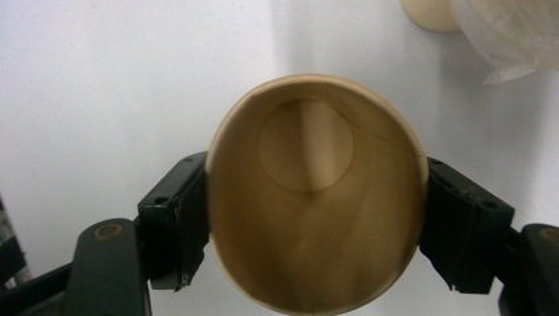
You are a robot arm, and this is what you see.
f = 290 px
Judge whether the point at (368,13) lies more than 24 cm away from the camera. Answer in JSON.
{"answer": false}
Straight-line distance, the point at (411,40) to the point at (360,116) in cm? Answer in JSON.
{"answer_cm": 8.4}
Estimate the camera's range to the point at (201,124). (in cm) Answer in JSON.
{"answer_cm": 17.9}
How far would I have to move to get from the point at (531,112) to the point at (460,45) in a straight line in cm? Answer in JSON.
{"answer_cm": 5.8}
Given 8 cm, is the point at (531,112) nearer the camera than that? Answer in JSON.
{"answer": false}
